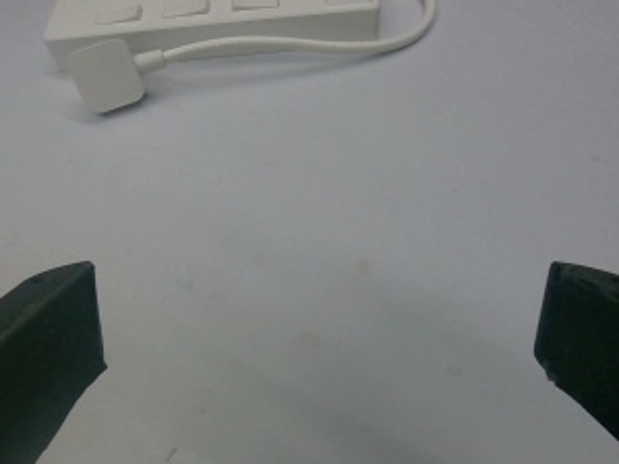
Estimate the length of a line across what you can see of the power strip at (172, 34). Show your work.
Real size ≈ 21.1 cm
Endpoints: (46, 34), (377, 34)
Apparent size = 377 - 46 = 331 px
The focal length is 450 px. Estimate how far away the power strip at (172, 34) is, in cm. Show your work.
Depth = focal length * real size / apparent size = 450 * 21.1 / 331 = 28.7 cm
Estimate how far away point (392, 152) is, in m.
0.24
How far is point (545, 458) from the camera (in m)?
0.16
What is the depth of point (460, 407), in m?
0.17
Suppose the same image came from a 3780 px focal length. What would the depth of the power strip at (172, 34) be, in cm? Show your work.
Depth = focal length * real size / apparent size = 3780 * 21.1 / 331 = 241.0 cm
